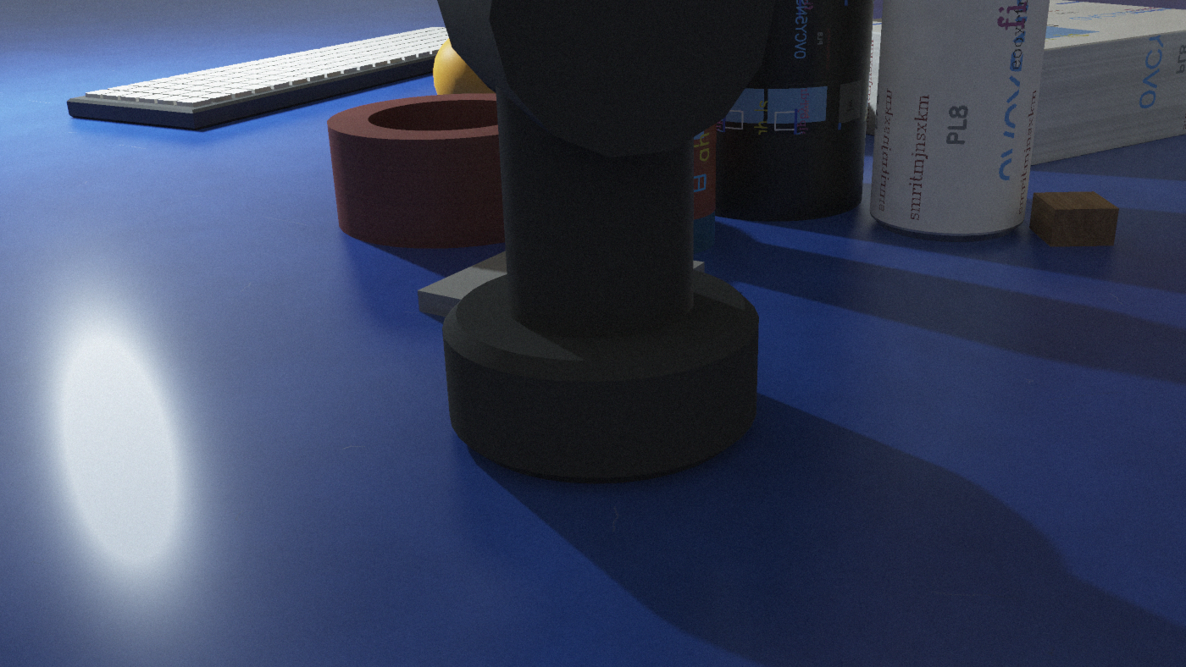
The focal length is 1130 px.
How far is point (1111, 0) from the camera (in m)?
1.35
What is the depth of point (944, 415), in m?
0.33
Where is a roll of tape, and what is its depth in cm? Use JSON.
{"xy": [419, 171], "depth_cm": 48.0}
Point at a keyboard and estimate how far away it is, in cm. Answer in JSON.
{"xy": [264, 83], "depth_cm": 83.2}
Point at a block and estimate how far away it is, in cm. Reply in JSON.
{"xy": [1073, 218], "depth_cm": 46.4}
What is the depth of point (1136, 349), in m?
0.37
